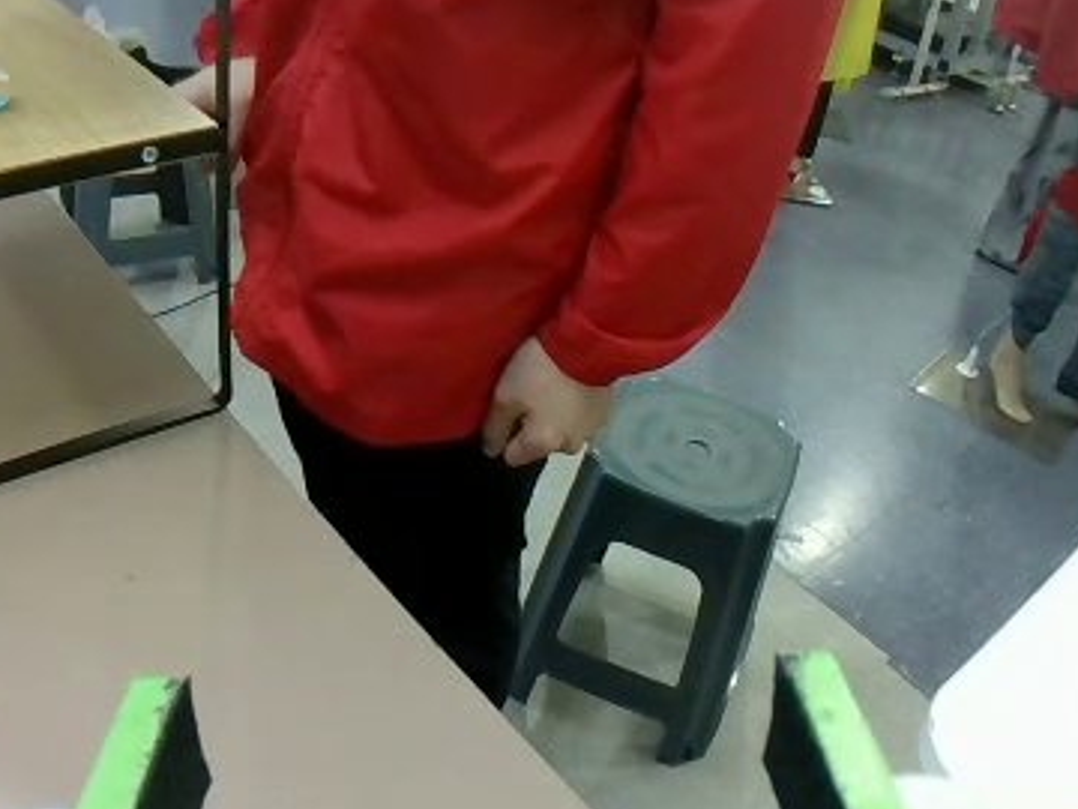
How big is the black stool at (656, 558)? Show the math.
Actual size ≈ 42.9 cm
Endpoints: (608, 703), (710, 396)
Size in pixels = √((710 − 608)² + (703 − 396)²) = 324 px
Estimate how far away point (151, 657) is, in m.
0.432
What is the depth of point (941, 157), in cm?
356.4
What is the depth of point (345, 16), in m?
0.595
